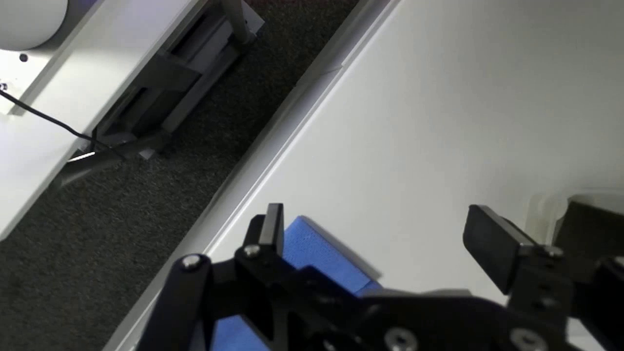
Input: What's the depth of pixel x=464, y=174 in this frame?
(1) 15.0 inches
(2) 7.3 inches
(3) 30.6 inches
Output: (1)
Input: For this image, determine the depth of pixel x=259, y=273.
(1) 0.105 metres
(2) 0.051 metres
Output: (1)
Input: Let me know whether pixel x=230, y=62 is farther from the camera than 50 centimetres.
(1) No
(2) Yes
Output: (2)
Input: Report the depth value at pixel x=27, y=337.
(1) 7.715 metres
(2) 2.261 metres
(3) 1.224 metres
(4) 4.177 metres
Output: (3)
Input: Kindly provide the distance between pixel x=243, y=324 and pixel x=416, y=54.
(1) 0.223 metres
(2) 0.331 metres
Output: (2)
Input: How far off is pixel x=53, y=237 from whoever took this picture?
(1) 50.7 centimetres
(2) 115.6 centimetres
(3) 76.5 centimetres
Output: (2)
